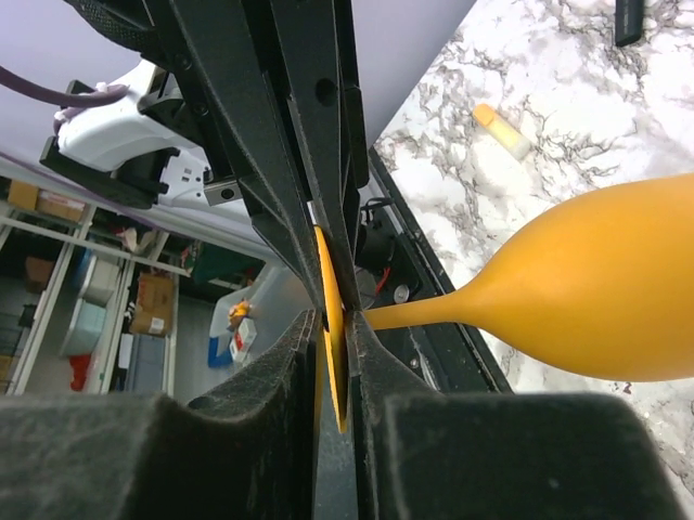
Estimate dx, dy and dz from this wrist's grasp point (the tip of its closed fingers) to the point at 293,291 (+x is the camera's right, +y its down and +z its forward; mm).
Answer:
(-114, 41, 748)

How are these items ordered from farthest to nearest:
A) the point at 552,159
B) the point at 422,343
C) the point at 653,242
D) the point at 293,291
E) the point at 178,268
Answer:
1. the point at 178,268
2. the point at 293,291
3. the point at 422,343
4. the point at 552,159
5. the point at 653,242

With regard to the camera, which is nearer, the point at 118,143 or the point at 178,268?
the point at 118,143

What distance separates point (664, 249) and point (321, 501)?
62.8cm

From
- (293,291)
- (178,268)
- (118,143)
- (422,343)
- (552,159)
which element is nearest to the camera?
(118,143)

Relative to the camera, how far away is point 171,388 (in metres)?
2.275

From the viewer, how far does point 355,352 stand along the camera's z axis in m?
0.100

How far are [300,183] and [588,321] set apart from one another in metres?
0.108

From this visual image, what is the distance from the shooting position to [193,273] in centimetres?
254.7

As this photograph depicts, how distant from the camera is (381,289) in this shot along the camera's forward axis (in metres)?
0.651

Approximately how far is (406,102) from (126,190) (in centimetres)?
50.0

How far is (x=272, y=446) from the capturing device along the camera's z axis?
0.209 ft

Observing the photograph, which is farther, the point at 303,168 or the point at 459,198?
the point at 459,198

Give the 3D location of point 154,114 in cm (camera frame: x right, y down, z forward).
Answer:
(-13.7, -10.4, 29.4)

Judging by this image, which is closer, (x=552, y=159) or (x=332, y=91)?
(x=332, y=91)

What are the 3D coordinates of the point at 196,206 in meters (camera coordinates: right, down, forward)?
(-0.188, -0.070, 0.520)

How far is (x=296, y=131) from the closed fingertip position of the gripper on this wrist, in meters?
0.068

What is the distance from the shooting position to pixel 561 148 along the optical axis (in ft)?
1.538

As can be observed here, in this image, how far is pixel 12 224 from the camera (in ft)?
7.124

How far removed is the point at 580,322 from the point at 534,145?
41.9 cm

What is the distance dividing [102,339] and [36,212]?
0.758 meters

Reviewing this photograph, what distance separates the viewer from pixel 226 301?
262.5 centimetres

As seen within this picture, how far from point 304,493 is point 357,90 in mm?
151

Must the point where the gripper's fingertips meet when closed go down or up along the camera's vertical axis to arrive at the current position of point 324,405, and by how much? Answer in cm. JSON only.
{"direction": "down", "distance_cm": 21.3}

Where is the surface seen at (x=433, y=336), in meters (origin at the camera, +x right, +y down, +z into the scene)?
(0.106, 0.094, 0.544)

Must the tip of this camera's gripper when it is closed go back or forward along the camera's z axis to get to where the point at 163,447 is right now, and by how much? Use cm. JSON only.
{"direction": "back", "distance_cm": 11.3}

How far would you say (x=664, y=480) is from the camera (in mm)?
29
